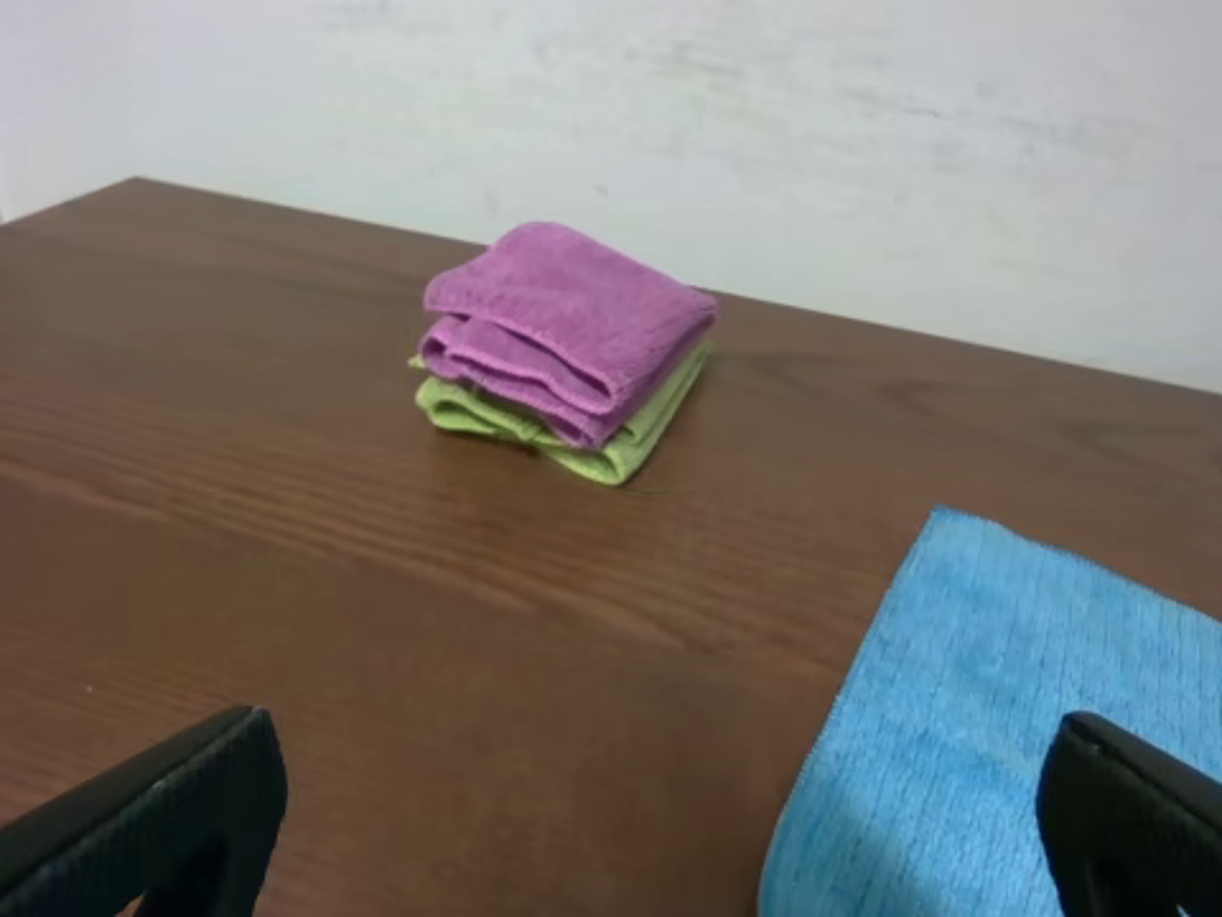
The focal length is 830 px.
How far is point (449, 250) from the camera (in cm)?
61.9
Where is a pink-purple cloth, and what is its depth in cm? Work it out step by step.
Location: (566, 329)
Edges: (448, 270), (661, 380)
Apparent span = √((661 - 448)² + (380 - 270)²) = 240 px
Physical span ≈ 11.8 cm
Distance = focal length · physical span / apparent span = 830 · 11.8 / 240 = 40.8 cm
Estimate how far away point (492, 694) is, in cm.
29.4
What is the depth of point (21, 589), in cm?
30.6
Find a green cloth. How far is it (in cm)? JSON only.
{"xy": [464, 411], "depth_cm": 41.5}
